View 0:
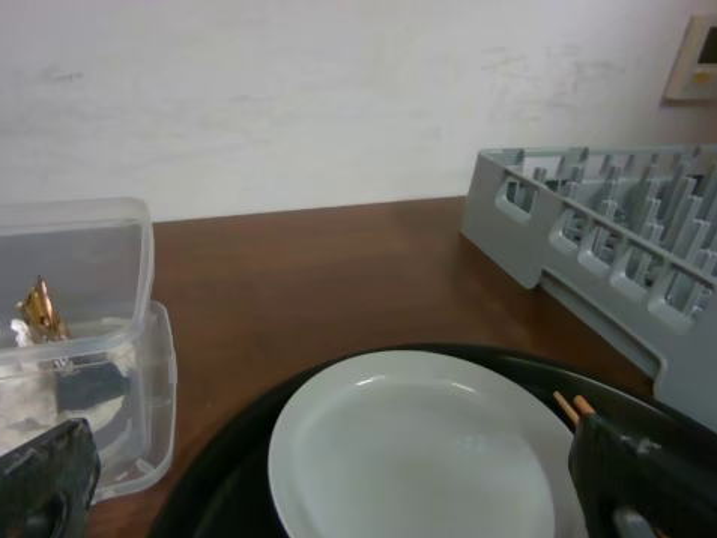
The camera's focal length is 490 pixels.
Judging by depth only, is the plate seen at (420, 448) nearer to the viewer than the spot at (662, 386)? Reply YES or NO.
YES.
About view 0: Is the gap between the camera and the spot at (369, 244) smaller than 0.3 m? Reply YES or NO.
NO.
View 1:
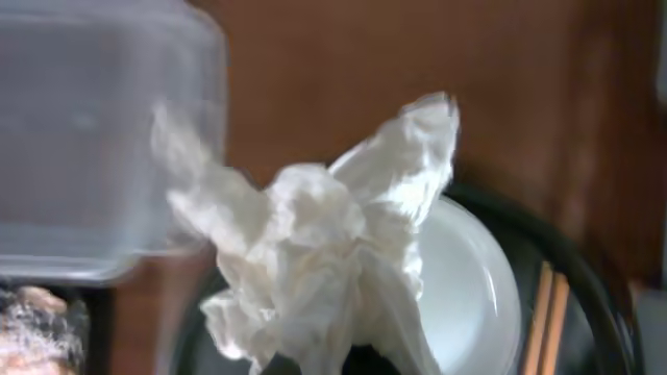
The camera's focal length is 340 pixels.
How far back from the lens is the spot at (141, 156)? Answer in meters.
0.271 m.
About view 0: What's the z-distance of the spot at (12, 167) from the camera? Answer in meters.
0.509 m.
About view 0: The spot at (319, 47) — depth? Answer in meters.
0.577 m.
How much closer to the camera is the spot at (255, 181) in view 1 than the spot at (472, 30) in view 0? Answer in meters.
0.365 m.
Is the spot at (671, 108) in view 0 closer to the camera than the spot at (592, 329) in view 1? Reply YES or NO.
NO.
